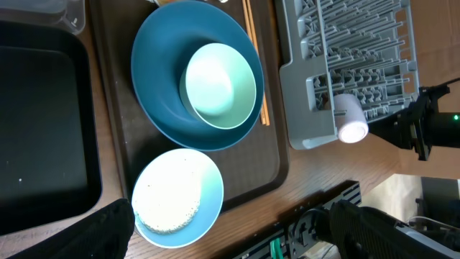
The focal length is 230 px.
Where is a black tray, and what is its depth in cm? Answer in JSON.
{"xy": [50, 172], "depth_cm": 24.6}
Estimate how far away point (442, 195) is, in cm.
281.4
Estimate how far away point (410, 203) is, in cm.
292.9
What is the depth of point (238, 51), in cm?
37.0
